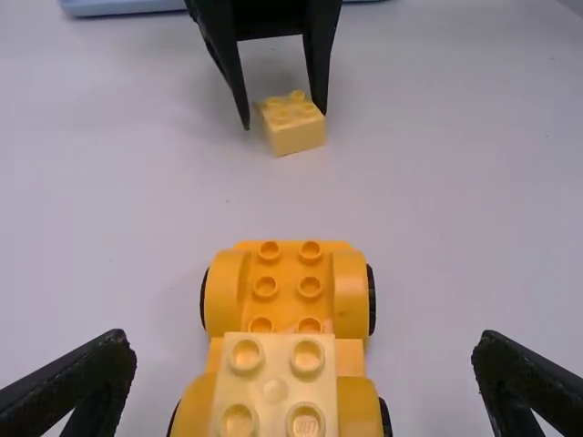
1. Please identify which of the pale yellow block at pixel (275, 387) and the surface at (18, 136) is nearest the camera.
the pale yellow block at pixel (275, 387)
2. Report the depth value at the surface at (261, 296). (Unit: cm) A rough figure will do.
~13 centimetres
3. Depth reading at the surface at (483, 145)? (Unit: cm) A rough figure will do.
~21 centimetres
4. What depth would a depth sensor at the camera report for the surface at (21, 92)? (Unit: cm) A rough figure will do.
~28 centimetres
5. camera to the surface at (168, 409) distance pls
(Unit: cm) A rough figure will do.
~12 centimetres
